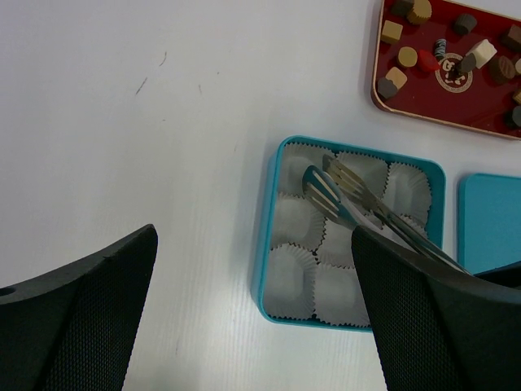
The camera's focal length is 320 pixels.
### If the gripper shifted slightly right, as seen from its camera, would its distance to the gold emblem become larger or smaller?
smaller

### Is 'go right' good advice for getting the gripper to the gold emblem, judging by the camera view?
yes

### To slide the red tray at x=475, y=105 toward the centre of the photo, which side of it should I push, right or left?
right

